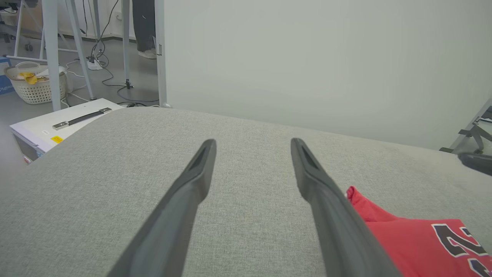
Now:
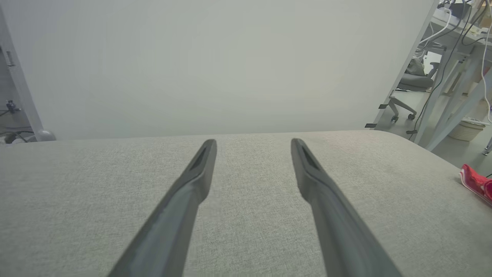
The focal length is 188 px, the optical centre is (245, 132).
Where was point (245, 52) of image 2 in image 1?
[332, 63]
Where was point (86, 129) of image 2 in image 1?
[194, 108]
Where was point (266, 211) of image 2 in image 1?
[347, 183]
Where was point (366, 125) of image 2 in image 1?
[440, 149]
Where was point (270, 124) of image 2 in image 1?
[340, 129]
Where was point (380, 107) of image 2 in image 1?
[461, 132]
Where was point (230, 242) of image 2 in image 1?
hidden
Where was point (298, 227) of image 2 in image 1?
[373, 199]
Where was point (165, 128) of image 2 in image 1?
[250, 117]
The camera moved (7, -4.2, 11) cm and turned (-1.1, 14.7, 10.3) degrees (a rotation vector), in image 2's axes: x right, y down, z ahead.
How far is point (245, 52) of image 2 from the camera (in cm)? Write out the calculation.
In image 1: (332, 63)
Lens distortion: small
With the camera's turn undone = (332, 63) rotated by (1.1, -14.7, -10.3) degrees = (267, 55)
Parallax in x = 267 - 245 = 22 px
Pixels from centre = 267 - 245 = 22 px
Depth = (focal length * move right - pixels from centre * move ahead) / parallax = (188 * 7 - 22 * 11) / 22 = (1316 - 242) / 22 = 1074 / 22 = 48.8 cm
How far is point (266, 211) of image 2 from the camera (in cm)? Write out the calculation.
In image 1: (347, 183)
Lens distortion: small
With the camera's turn undone = (347, 183) rotated by (1.1, -14.7, -10.3) degrees = (297, 161)
Parallax in y = 161 - 211 = -50 px
Pixels from centre = 161 - 132 = 29 px
Depth = (focal length * move down - pixels from centre * move ahead) / parallax = (188 * (-4.2) - 29 * 11) / (-50) = (-789.6 - 319) / (-50) = -1108.6 / (-50) = 22.2 cm
